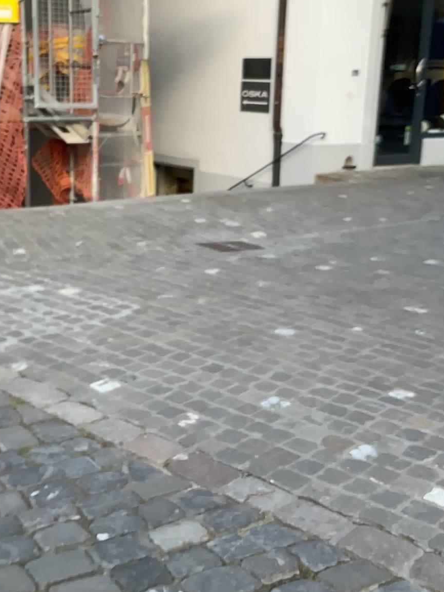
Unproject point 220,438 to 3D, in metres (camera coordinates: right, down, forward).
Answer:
(-0.01, 0.49, 2.88)

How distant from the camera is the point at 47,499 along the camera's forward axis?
2.44 m

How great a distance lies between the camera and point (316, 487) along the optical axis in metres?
2.56

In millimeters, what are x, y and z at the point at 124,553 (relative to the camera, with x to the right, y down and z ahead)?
(-255, 670, 2196)

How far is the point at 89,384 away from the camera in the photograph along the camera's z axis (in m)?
3.32

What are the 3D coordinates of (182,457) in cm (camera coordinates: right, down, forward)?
(-13, 53, 274)

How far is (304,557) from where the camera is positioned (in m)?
2.20

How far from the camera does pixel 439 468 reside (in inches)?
105

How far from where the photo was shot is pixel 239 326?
4.09 m

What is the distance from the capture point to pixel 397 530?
2.33m

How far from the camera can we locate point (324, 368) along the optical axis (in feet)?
11.6

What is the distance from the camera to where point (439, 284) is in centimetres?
499
